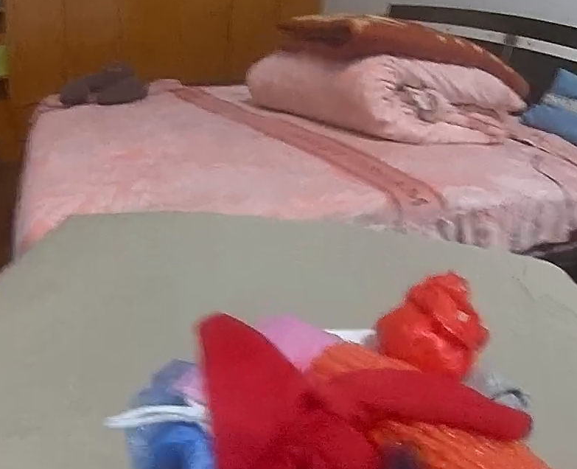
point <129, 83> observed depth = 164.0cm
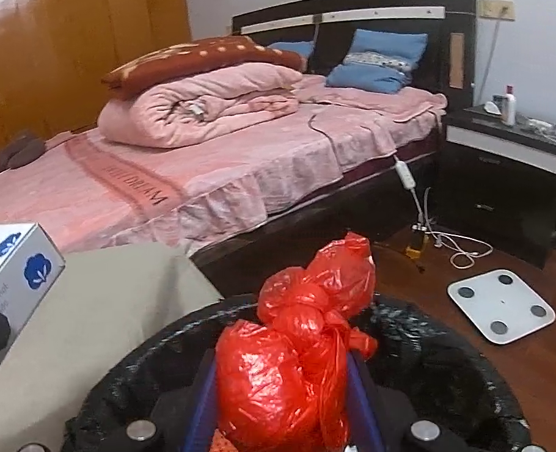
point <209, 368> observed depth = 10.4cm
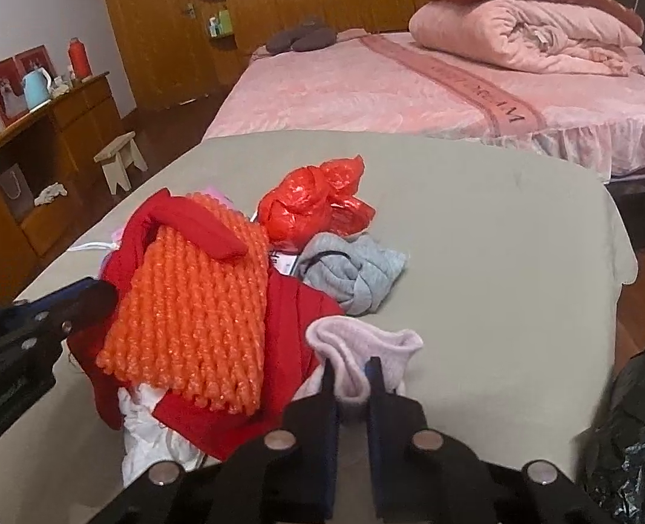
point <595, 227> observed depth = 25.5cm
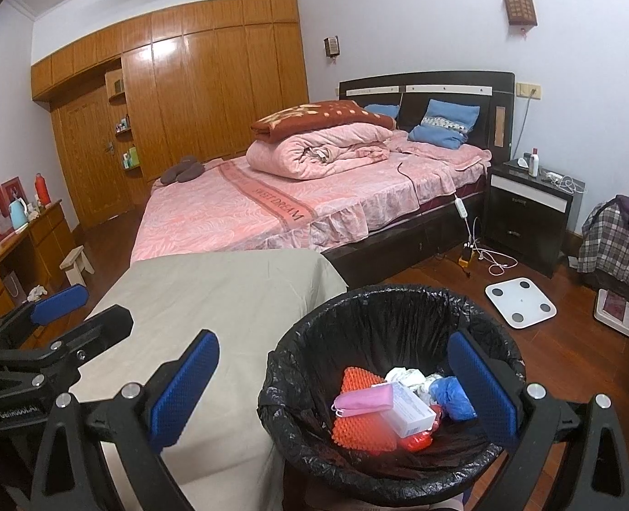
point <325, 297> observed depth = 58.5cm
